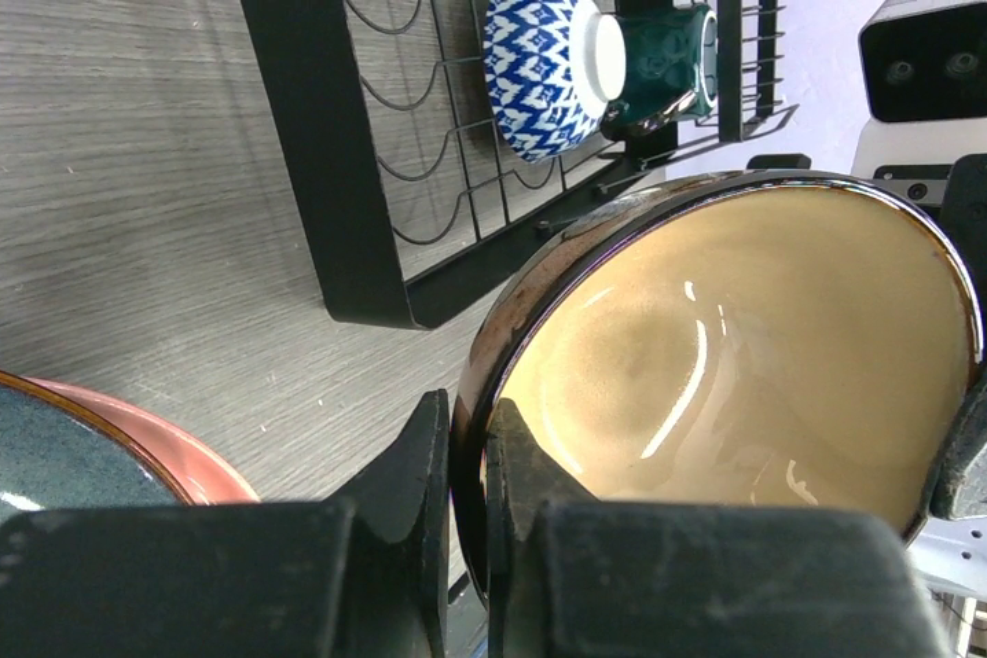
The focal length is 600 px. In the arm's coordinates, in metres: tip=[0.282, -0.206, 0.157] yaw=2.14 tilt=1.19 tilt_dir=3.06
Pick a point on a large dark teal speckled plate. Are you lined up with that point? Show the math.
Large dark teal speckled plate: pixel (4, 452)
Going straight down, the gripper lands at: (159, 370)
Gap right in the image ≈ -0.072 m
Gap up in the image ≈ -0.009 m
Image right, in the arm's axes = (cos(yaw), sin(yaw)) = (cos(2.14), sin(2.14)) = (-0.539, 0.842)
Image up, in the arm's axes = (-sin(yaw), cos(yaw)) = (-0.842, -0.539)
Move = gap right × image right + gap up × image up = -0.072 × (-0.539, 0.842) + (-0.009) × (-0.842, -0.539) = (0.046, -0.056) m
Goal = tip + move = (0.282, -0.206) + (0.046, -0.056) = (0.328, -0.262) m
Distance to move = √(0.046² + (-0.056)²) = 0.072 m
Lined up (within 0.02 m)? 0.072 ≥ 0.02, so no
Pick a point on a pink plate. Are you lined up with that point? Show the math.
Pink plate: pixel (204, 473)
Going straight down, the gripper lands at: (159, 370)
Gap right in the image ≈ -0.016 m, ignoring height (the point only appears right of the landing spot because of the viewpoint)
Gap up in the image ≈ -0.028 m
Image right, in the arm's axes = (cos(yaw), sin(yaw)) = (cos(2.14), sin(2.14)) = (-0.539, 0.842)
Image up, in the arm's axes = (-sin(yaw), cos(yaw)) = (-0.842, -0.539)
Move = gap right × image right + gap up × image up = -0.016 × (-0.539, 0.842) + (-0.028) × (-0.842, -0.539) = (0.032, 0.002) m
Goal = tip + move = (0.282, -0.206) + (0.032, 0.002) = (0.314, -0.204) m
Distance to move = √(0.032² + 0.002²) = 0.032 m
Lined up (within 0.02 m)? 0.032 ≥ 0.02, so no
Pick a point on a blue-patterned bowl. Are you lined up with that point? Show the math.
Blue-patterned bowl: pixel (556, 51)
Going straight down, the gripper lands at: (159, 370)
Gap right in the image ≈ 0.190 m
Gap up in the image ≈ 0.171 m
Image right, in the arm's axes = (cos(yaw), sin(yaw)) = (cos(2.14), sin(2.14)) = (-0.539, 0.842)
Image up, in the arm's axes = (-sin(yaw), cos(yaw)) = (-0.842, -0.539)
Move = gap right × image right + gap up × image up = 0.190 × (-0.539, 0.842) + 0.171 × (-0.842, -0.539) = (-0.246, 0.068) m
Goal = tip + move = (0.282, -0.206) + (-0.246, 0.068) = (0.036, -0.138) m
Distance to move = √((-0.246)² + 0.068²) = 0.255 m
Lined up (within 0.02 m)? 0.255 ≥ 0.02, so no
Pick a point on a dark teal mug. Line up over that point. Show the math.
Dark teal mug: pixel (668, 35)
Going straight down, the gripper lands at: (159, 370)
Gap right in the image ≈ 0.323 m
Gap up in the image ≈ 0.226 m
Image right, in the arm's axes = (cos(yaw), sin(yaw)) = (cos(2.14), sin(2.14)) = (-0.539, 0.842)
Image up, in the arm's axes = (-sin(yaw), cos(yaw)) = (-0.842, -0.539)
Move = gap right × image right + gap up × image up = 0.323 × (-0.539, 0.842) + 0.226 × (-0.842, -0.539) = (-0.364, 0.150) m
Goal = tip + move = (0.282, -0.206) + (-0.364, 0.150) = (-0.082, -0.056) m
Distance to move = √((-0.364)² + 0.150²) = 0.394 m
Already lined up (within 0.02 m)? 0.394 ≥ 0.02, so no
